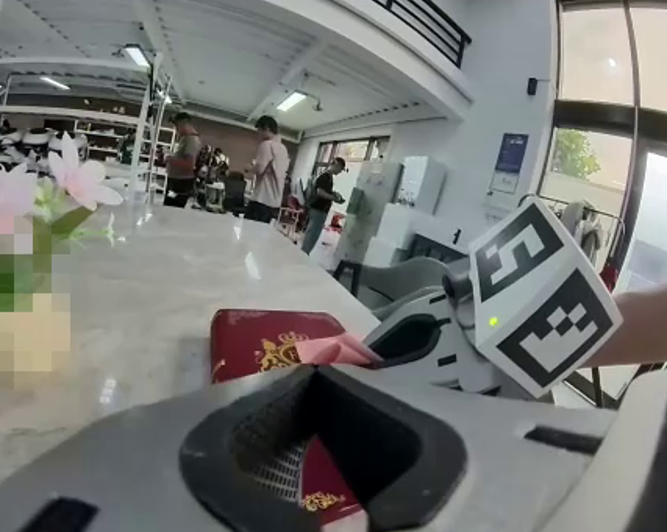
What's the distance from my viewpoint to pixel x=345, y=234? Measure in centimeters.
Around 377.6cm.
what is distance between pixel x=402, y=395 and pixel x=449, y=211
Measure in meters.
Roughly 3.149m in a straight line.
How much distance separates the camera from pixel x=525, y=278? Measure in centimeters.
Approximately 9.8cm.
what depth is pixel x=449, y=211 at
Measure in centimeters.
It's 279.1cm away.
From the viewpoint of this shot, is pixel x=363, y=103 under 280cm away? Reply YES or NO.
NO.
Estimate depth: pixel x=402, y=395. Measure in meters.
Around 0.075m.
